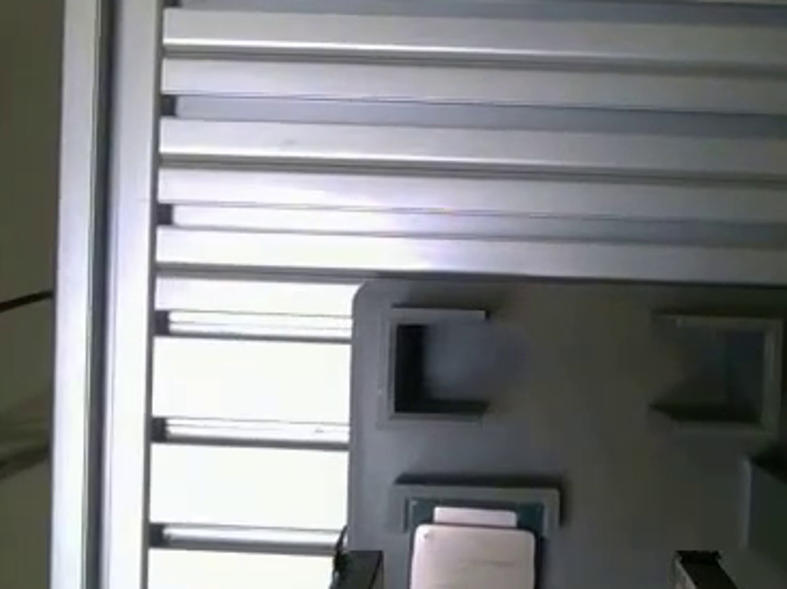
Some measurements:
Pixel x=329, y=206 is 0 mm above the table.
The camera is 309 mm above the table.
